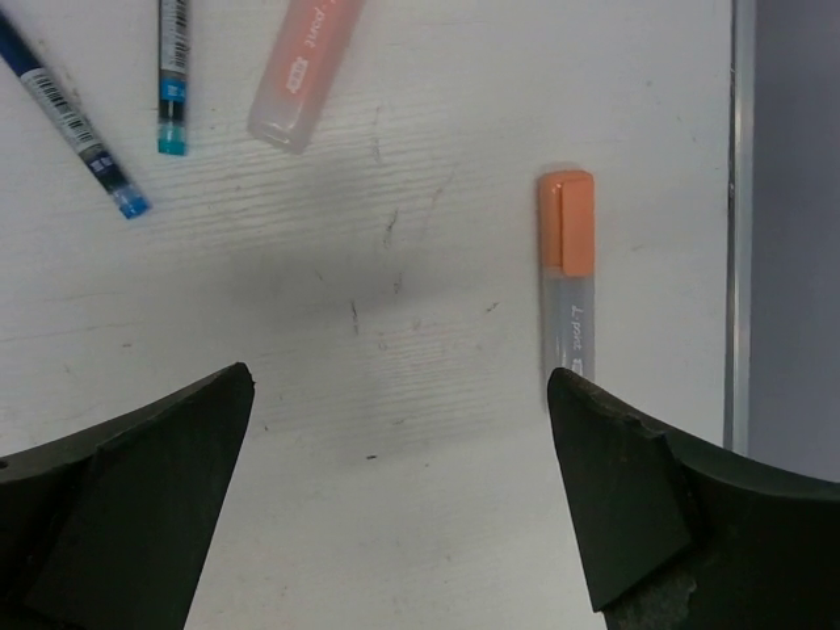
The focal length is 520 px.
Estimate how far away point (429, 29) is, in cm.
20.9
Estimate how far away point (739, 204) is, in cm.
25.7
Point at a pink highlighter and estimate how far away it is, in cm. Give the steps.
Position in the image: (316, 32)
Opposite edges: (272, 55), (333, 78)
Apparent size = √((333 - 272)² + (78 - 55)²) = 65 px
Physical size ≈ 2.4 cm
Depth = focal length · physical size / apparent size = 520 · 2.4 / 65 = 19.2 cm
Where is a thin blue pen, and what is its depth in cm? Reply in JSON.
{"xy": [40, 82], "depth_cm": 18.3}
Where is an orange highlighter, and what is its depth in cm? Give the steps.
Position in the image: (567, 190)
Opposite edges: (544, 276), (594, 275)
Apparent size = √((594 - 544)² + (276 - 275)²) = 50 px
Physical size ≈ 2.2 cm
Depth = focal length · physical size / apparent size = 520 · 2.2 / 50 = 22.9 cm
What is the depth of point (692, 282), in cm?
25.8
